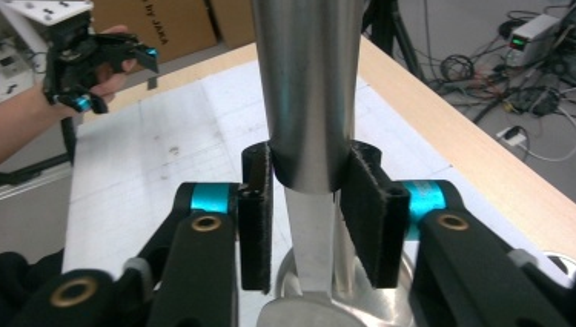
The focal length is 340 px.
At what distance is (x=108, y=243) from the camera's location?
1.403 feet

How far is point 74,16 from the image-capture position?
0.397 m

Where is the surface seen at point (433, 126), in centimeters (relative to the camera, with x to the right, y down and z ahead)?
(20.9, -5.3, 48.6)

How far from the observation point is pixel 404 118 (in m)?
0.504

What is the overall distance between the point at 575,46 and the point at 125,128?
160.2cm

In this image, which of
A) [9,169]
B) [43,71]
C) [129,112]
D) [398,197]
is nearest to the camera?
[398,197]

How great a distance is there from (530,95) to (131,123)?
1.483m

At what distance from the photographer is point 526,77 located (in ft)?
4.752

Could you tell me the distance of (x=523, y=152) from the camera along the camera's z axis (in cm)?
123.9

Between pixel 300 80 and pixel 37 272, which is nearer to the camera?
pixel 300 80

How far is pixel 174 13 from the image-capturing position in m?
1.902

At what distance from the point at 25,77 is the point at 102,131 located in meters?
2.120

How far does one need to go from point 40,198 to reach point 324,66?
6.038 ft

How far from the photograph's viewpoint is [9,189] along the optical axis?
1.573m

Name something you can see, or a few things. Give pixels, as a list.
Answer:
- flat handle [311,232]

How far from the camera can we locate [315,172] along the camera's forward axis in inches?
3.78

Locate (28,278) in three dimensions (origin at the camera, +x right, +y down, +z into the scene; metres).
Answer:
(-0.399, 0.177, 0.495)
